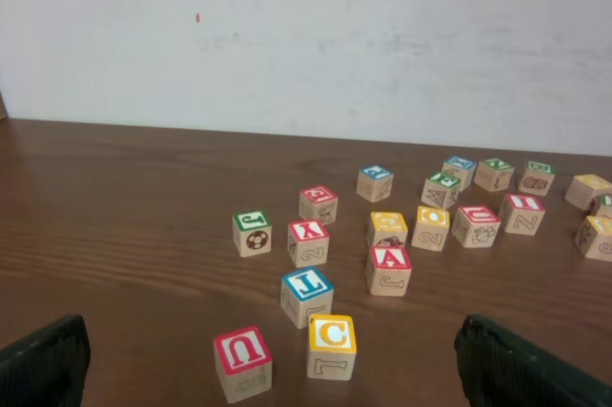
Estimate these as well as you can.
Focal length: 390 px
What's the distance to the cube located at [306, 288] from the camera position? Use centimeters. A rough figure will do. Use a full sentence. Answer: From where the picture was taken, the cube located at [306, 288] is about 30 cm away.
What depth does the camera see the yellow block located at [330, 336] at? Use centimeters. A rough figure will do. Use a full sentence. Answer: The distance between the lens and the yellow block located at [330, 336] is 26 cm.
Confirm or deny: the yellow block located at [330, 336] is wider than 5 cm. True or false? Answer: false
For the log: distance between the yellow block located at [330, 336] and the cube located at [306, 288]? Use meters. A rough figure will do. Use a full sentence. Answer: The segment joining the yellow block located at [330, 336] and the cube located at [306, 288] has a length of 0.05 m.
